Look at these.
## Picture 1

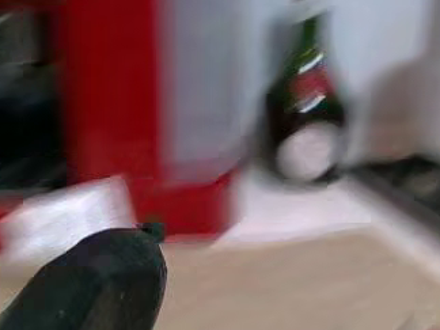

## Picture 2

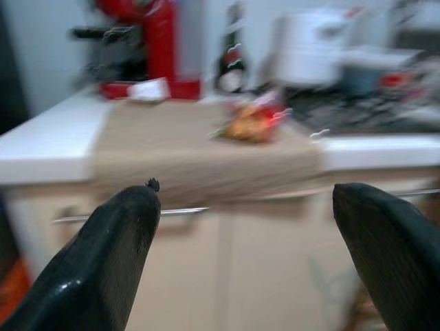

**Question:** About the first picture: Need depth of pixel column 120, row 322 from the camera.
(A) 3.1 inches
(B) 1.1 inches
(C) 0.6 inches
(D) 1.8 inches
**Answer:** A

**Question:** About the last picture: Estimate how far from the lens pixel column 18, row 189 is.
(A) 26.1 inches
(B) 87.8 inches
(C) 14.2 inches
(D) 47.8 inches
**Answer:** C

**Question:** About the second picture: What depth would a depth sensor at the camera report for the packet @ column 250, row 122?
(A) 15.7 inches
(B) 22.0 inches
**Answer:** A

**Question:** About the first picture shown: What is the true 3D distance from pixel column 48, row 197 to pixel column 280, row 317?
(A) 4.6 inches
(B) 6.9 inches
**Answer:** B

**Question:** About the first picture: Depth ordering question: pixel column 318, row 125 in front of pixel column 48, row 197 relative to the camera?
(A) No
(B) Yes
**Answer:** A

